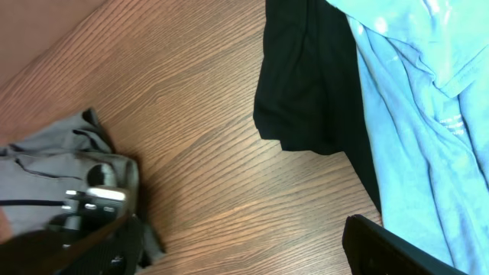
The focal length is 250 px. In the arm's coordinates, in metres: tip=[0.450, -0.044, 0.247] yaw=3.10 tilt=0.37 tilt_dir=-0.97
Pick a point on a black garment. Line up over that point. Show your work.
Black garment: at (308, 114)
Spot straight below the gripper: (284, 139)
Error right in the picture ≈ 0.029 m
Error up in the picture ≈ 0.032 m
Picture right, in the arm's axes = (cos(yaw), sin(yaw)) = (cos(3.10), sin(3.10)) = (-0.999, 0.042)
Picture up, in the arm's axes = (-sin(yaw), cos(yaw)) = (-0.042, -0.999)
Move = error right × picture right + error up × picture up = 0.029 × (-0.999, 0.042) + 0.032 × (-0.042, -0.999) = (-0.030, -0.031) m
New position = tip + move = (0.450, -0.044) + (-0.030, -0.031) = (0.420, -0.075) m
Distance to move = √((-0.030)² + (-0.031)²) = 0.043 m
Lined up to begin with (within 0.02 m)? 0.043 ≥ 0.02, so no
